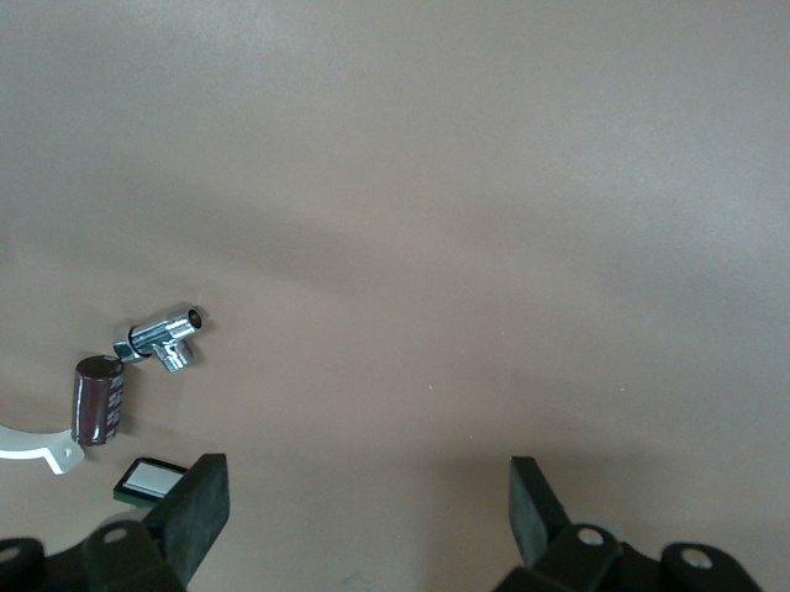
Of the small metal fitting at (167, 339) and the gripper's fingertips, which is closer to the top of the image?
The small metal fitting at (167, 339)
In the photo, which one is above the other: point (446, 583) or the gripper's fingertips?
The gripper's fingertips
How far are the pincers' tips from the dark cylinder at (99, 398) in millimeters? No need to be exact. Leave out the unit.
267
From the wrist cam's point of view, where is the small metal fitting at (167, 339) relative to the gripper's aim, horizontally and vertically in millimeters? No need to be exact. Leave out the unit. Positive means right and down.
(-147, -22)
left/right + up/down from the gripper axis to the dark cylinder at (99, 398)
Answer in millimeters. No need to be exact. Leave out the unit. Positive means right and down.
(-203, 22)
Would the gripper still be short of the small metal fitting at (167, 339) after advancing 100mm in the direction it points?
Yes
